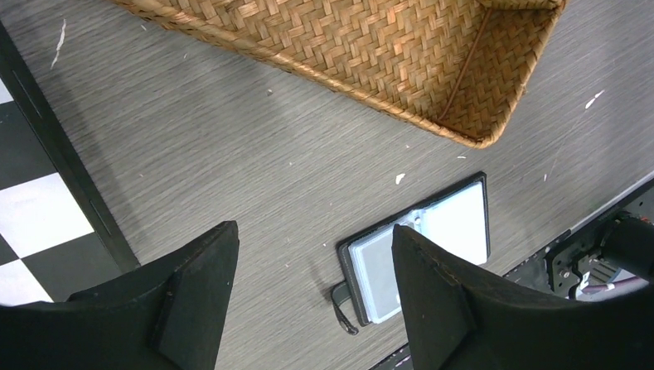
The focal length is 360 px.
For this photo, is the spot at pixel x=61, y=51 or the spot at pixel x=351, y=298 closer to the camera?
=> spot at pixel x=61, y=51
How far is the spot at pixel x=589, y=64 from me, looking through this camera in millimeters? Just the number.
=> 345
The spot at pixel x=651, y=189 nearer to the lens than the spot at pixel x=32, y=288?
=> Nope.
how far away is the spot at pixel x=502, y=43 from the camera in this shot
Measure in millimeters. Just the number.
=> 257
